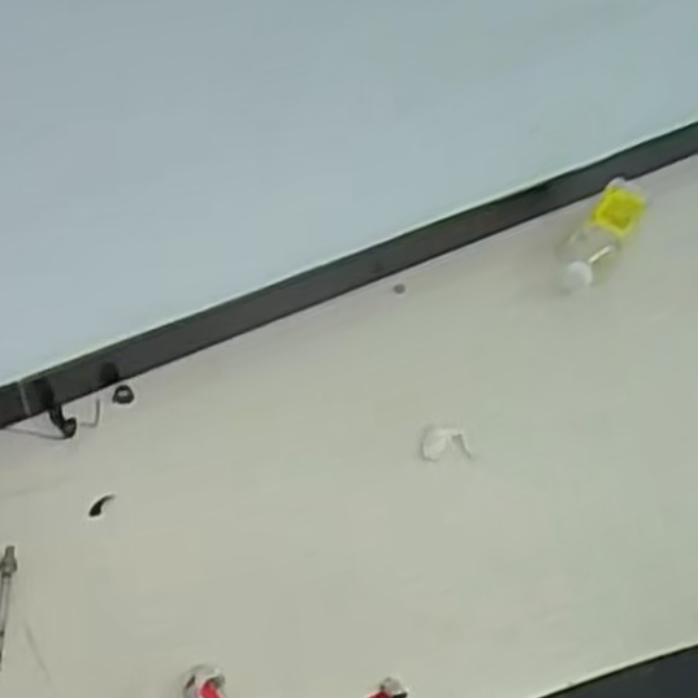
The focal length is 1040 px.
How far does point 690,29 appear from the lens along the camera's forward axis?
1186mm

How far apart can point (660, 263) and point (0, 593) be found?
0.767m

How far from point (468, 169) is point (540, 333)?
19.2 cm

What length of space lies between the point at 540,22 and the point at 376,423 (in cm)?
43.0

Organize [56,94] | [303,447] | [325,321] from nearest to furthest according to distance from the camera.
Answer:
[56,94] → [303,447] → [325,321]

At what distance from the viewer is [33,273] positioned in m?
0.843

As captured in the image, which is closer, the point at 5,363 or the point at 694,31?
the point at 5,363

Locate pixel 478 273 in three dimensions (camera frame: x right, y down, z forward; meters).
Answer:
(0.146, -0.085, 1.183)

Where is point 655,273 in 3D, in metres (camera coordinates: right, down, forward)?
(0.336, -0.083, 1.162)

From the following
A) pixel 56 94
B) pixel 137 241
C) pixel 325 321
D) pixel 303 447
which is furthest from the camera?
pixel 325 321

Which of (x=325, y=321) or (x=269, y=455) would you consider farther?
(x=325, y=321)

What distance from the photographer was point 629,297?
1.142 meters

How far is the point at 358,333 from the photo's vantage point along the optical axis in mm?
1083

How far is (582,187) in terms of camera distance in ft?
4.022

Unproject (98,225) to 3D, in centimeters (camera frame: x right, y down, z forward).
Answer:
(-20.2, -10.0, 83.7)

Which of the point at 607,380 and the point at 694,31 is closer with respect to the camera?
the point at 607,380

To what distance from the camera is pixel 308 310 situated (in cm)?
113.0

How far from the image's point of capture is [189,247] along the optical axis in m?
0.949

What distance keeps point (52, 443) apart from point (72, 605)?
0.585 ft

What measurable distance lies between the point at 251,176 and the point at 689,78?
60.4cm

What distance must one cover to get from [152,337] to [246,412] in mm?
123

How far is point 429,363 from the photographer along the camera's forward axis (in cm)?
105.1

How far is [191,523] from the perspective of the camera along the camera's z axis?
0.926 metres
